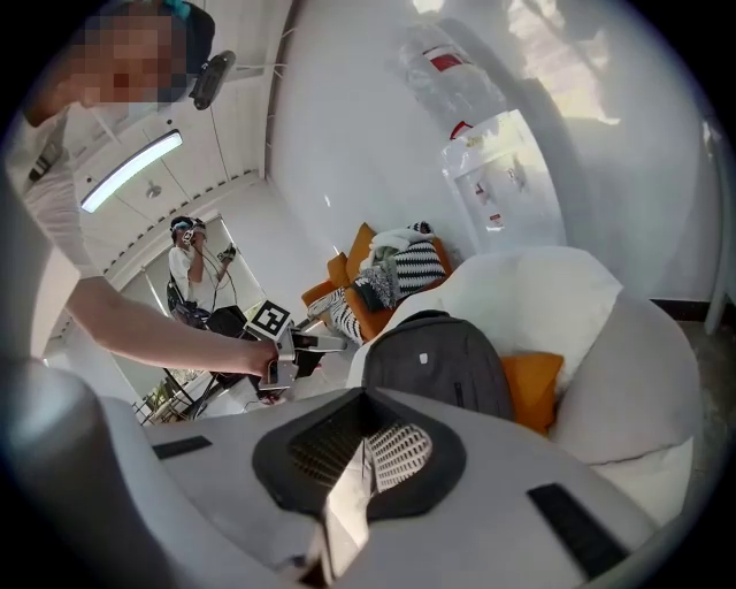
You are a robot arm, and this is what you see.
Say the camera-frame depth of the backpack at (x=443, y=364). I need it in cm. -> ~33.6 centimetres.
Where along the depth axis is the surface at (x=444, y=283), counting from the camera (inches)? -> ~21.4 inches.
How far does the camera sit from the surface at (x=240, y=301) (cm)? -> ~244.7 centimetres.
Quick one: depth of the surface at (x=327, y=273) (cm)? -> ~282.6 centimetres.
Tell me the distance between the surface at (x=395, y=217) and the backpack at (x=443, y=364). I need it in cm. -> ~106.4 centimetres.
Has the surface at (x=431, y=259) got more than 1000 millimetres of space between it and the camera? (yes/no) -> No.
